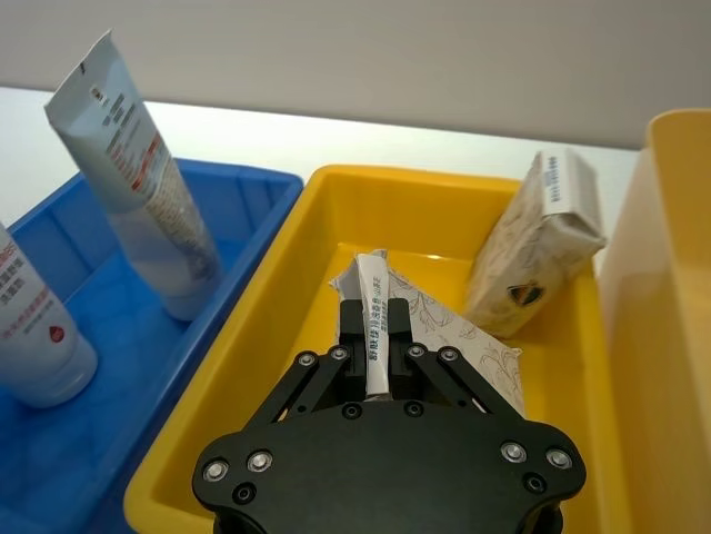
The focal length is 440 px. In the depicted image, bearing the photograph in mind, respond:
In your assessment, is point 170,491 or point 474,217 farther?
point 474,217

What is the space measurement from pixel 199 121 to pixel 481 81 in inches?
12.87

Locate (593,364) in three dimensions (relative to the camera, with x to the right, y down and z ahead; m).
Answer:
(0.112, 0.047, 0.205)

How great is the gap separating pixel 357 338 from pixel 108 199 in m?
0.153

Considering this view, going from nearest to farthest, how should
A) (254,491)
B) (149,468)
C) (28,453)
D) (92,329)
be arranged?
(254,491), (149,468), (28,453), (92,329)

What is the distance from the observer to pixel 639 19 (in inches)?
14.15

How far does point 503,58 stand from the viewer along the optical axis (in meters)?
0.414

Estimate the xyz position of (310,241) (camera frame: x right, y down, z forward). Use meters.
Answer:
(-0.032, -0.016, 0.297)

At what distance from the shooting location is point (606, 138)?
0.437 metres

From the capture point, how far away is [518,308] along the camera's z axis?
0.821 ft

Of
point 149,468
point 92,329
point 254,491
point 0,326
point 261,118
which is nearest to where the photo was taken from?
point 254,491

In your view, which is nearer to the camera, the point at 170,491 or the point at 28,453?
the point at 170,491

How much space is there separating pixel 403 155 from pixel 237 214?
18.8cm

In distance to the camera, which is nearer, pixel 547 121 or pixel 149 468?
pixel 149 468

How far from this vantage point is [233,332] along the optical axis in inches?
8.57

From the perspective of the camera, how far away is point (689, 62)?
370 mm

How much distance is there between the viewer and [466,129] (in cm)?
47.8

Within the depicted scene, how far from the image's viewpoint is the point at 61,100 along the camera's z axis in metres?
0.175

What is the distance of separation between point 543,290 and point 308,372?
0.491ft

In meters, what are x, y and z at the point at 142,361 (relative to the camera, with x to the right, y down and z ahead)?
(-0.144, 0.064, 0.291)

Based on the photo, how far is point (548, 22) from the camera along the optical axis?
381 millimetres

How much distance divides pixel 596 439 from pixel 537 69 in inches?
13.91

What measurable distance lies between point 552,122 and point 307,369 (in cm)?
41.0
